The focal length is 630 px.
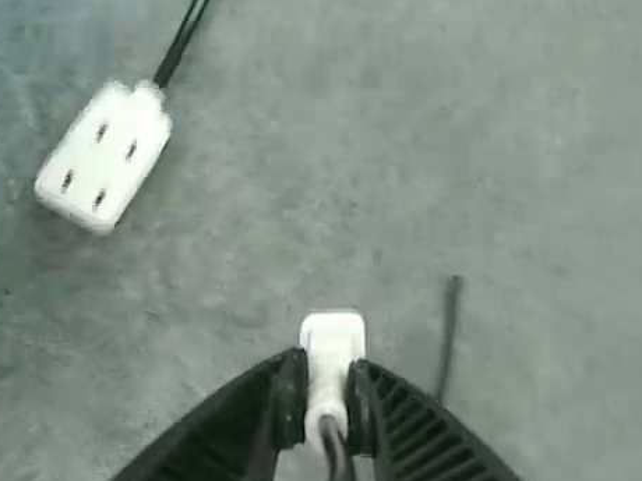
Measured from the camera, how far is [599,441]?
0.329 m

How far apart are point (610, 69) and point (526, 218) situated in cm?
10.9

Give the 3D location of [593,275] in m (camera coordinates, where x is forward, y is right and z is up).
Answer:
(0.338, 0.151, -0.019)

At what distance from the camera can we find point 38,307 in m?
0.245

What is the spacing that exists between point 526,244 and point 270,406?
0.240 meters

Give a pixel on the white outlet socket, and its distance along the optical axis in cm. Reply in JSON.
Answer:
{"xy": [102, 176], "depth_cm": 23.7}

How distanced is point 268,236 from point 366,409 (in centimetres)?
16.4

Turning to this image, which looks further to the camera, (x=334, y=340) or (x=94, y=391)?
(x=94, y=391)

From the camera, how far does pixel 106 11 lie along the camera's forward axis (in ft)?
0.867

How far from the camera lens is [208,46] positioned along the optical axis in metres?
0.277

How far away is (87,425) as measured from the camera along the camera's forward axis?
247 mm

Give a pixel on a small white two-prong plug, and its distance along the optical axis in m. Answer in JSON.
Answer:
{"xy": [330, 345], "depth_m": 0.146}

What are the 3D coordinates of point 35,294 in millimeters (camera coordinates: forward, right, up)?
(245, -106, -21)

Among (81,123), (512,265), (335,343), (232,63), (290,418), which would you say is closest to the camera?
(290,418)

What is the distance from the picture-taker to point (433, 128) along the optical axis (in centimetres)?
31.1

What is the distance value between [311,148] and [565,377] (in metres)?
0.181

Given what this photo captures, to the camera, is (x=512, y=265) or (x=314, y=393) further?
(x=512, y=265)

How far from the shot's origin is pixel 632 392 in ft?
1.115

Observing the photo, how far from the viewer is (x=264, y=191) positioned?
0.278 metres
